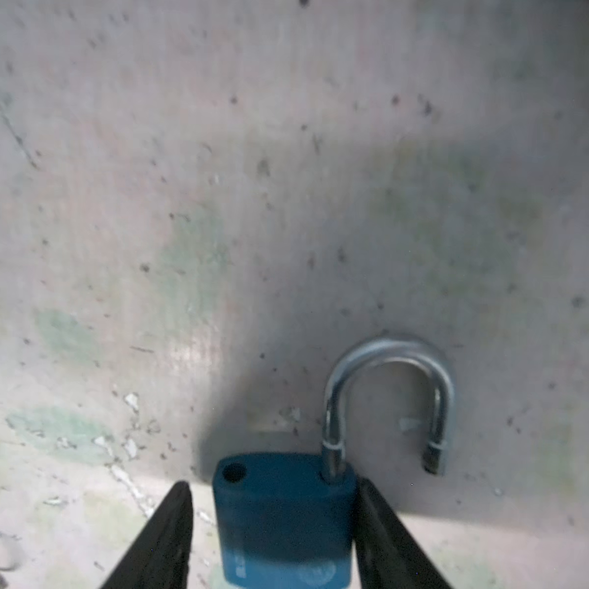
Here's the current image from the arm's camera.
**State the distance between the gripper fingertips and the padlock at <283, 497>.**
Distance is 0.012 metres.

